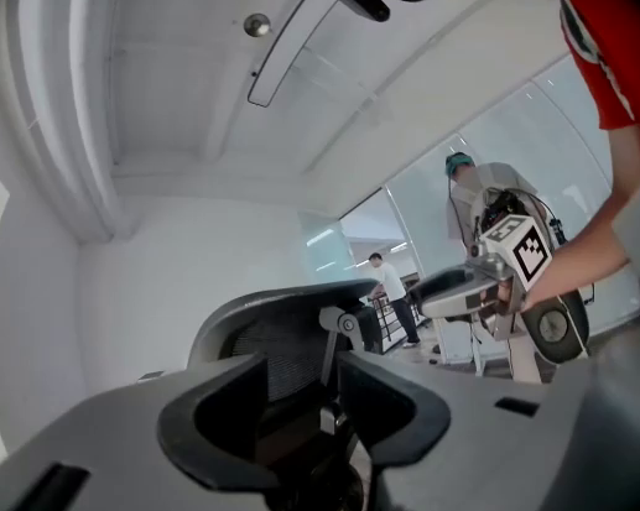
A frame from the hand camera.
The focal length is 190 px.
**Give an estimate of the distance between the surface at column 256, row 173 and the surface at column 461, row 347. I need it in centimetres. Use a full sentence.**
A straight line from the surface at column 256, row 173 to the surface at column 461, row 347 would be 335 cm long.

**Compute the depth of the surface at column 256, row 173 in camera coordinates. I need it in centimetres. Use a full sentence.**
From the lens, the surface at column 256, row 173 is about 244 cm away.

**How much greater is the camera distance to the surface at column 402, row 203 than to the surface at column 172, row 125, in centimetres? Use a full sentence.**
Relative to the camera, the surface at column 402, row 203 is deeper than the surface at column 172, row 125 by 86 cm.

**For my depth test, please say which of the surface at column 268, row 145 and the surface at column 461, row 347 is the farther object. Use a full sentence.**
Seen from the camera, of the surface at column 268, row 145 and the surface at column 461, row 347 the further one is the surface at column 268, row 145.

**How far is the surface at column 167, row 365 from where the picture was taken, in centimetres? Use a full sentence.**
Relative to the camera, the surface at column 167, row 365 sits at a depth of 119 cm.

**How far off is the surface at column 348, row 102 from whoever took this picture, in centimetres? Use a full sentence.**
The camera is separated from the surface at column 348, row 102 by 196 cm.

